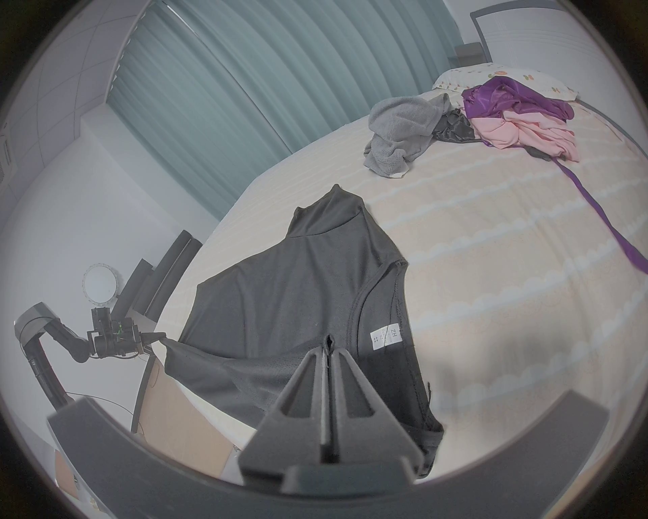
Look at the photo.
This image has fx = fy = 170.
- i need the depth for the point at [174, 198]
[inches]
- ~71.3in
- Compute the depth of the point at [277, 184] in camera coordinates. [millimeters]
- ~779mm
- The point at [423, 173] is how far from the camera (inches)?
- ~11.0in
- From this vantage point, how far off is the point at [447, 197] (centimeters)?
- ~22.2cm
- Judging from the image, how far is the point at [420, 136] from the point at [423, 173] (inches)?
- ~5.1in
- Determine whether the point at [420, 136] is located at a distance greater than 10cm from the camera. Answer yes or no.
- yes
